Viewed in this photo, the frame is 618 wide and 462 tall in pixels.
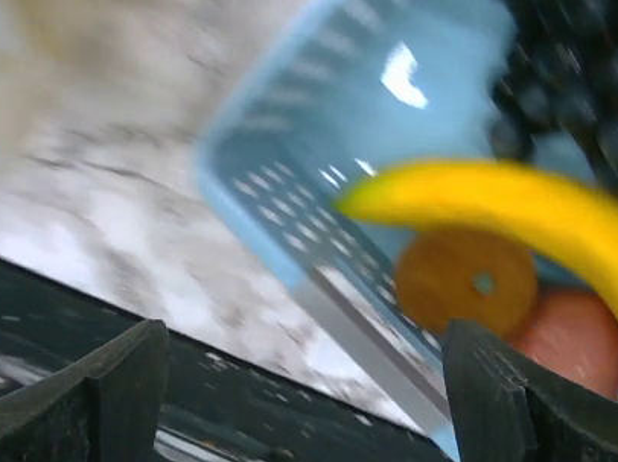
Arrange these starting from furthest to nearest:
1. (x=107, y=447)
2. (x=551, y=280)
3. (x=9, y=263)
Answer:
(x=9, y=263)
(x=551, y=280)
(x=107, y=447)

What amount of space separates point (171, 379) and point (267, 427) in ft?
0.207

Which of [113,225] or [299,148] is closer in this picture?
[299,148]

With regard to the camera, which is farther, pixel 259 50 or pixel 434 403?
pixel 259 50

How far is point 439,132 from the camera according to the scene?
11.01 inches

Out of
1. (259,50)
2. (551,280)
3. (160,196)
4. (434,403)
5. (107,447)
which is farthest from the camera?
(160,196)

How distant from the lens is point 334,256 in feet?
0.846

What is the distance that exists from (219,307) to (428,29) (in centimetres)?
18.0

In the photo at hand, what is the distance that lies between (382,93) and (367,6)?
5.5 cm

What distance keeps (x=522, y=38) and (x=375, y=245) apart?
120 mm

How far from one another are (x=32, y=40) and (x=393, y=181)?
213 millimetres

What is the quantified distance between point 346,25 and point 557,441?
18.8cm

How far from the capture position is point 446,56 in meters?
0.272

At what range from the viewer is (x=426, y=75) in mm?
276

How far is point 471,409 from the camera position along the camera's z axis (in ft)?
0.386

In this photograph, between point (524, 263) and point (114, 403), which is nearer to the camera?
point (114, 403)

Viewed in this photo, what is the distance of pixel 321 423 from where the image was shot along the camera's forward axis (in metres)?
0.334

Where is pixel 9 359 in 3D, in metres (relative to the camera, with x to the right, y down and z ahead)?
(-0.187, 0.081, 0.378)

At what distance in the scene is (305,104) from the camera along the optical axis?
0.283 meters

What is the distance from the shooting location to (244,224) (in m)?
0.227

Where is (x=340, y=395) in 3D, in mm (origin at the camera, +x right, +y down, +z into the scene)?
(17, 91, 327)

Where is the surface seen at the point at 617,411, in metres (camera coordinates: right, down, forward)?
(0.045, 0.026, 0.084)

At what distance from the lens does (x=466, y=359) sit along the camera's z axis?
122 millimetres
